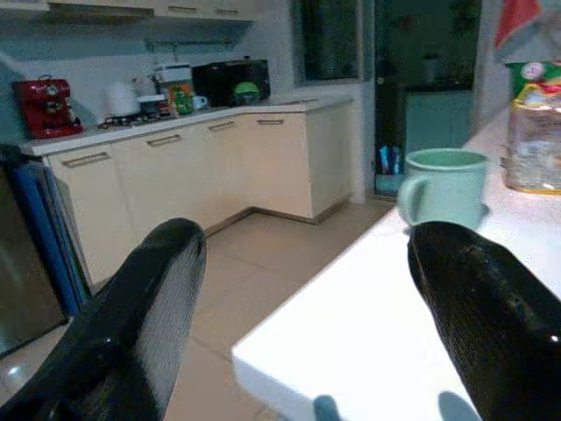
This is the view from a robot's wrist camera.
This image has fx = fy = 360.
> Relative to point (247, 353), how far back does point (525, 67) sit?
about 0.220 m
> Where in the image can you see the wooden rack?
not found
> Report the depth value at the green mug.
about 0.333 m
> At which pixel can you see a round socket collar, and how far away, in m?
can't see any round socket collar
